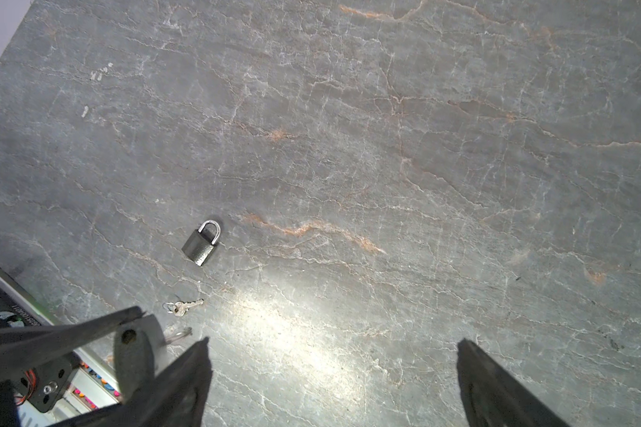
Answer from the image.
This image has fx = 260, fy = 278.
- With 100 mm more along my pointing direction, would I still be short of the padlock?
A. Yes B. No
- A. Yes
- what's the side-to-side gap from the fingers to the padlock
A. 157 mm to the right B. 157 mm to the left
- B. 157 mm to the left
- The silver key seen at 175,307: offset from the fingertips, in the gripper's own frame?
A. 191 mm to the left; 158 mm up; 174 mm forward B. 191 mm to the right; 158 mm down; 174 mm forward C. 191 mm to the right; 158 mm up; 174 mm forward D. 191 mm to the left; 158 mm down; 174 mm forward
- D. 191 mm to the left; 158 mm down; 174 mm forward
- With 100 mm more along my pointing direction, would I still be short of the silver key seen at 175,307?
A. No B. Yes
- B. Yes
